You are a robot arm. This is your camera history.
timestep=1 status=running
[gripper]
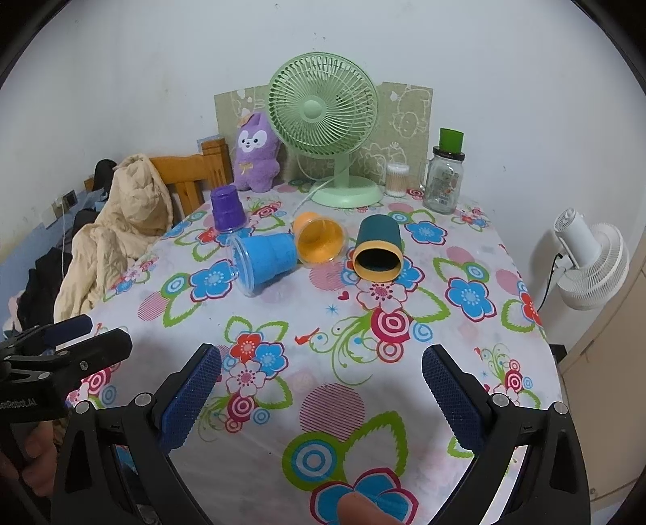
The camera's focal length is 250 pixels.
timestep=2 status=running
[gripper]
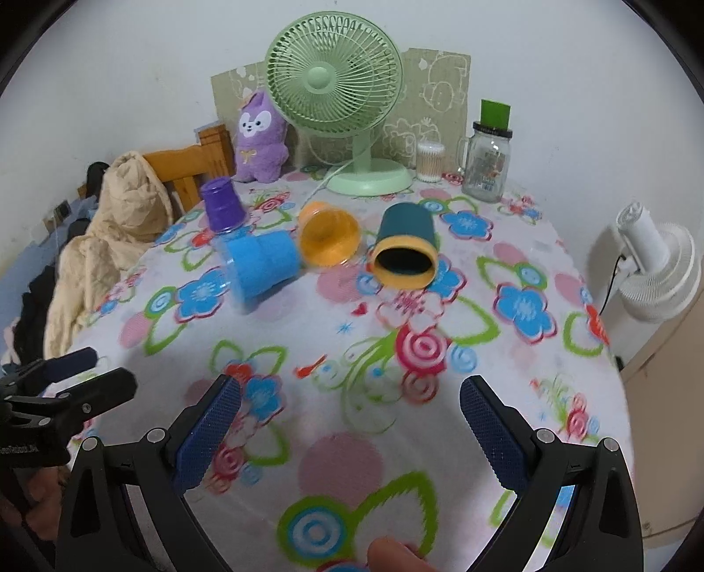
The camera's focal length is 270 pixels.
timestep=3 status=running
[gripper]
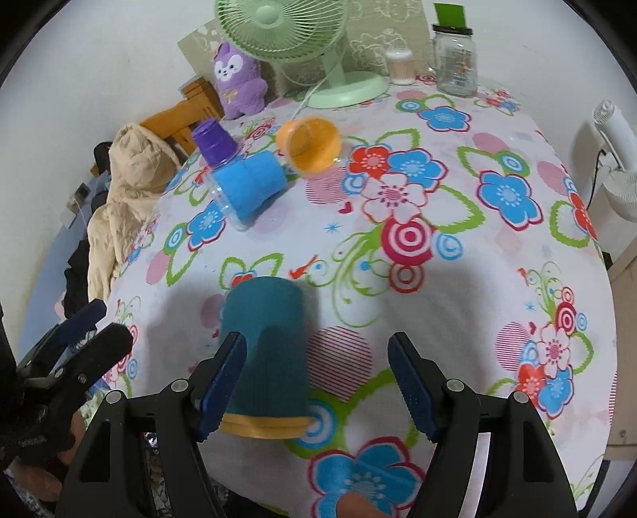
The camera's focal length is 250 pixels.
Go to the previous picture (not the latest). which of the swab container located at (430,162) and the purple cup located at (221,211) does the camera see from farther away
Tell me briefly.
That would be the swab container.

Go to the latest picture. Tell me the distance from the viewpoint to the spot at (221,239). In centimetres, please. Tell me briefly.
28.3 cm from the camera.

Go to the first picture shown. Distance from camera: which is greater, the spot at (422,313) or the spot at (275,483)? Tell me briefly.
The spot at (422,313) is farther.

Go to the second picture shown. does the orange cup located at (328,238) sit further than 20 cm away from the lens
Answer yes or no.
Yes.

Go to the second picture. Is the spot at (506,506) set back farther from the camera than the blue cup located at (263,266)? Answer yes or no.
No.

